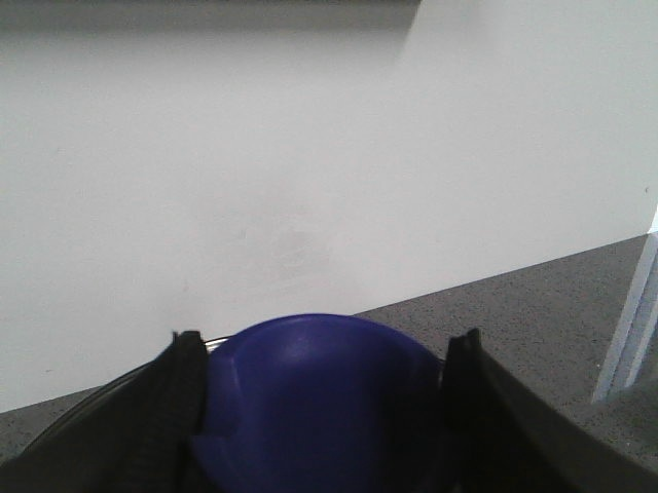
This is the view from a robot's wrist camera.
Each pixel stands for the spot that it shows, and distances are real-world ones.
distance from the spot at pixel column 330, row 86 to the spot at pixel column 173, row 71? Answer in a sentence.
From the spot at pixel column 330, row 86 to the spot at pixel column 173, row 71 it is 4.4 in.
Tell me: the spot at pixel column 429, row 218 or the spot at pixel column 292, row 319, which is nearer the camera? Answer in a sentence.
Looking at the spot at pixel column 429, row 218 and the spot at pixel column 292, row 319, the camera sits closer to the spot at pixel column 292, row 319.
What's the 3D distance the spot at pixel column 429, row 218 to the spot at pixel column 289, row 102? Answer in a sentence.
As the crow flies, the spot at pixel column 429, row 218 to the spot at pixel column 289, row 102 is 7.1 in.
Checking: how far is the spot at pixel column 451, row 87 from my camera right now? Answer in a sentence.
The camera is separated from the spot at pixel column 451, row 87 by 16.7 in.
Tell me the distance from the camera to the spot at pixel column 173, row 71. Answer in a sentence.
The spot at pixel column 173, row 71 sits 12.7 in from the camera.
